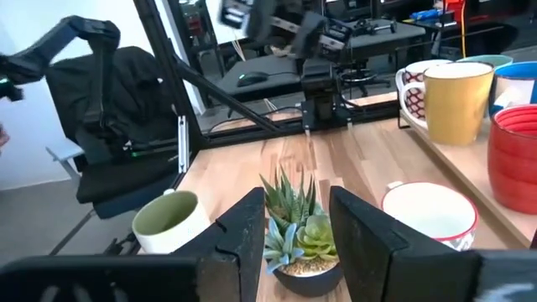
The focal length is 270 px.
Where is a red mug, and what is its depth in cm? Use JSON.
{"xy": [509, 176], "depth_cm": 29.3}
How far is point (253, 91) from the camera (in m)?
1.008
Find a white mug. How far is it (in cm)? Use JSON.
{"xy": [430, 206], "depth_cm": 30.0}
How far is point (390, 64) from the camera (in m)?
3.258
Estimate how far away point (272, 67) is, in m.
1.157
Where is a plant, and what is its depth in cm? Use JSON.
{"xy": [280, 252], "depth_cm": 28.8}
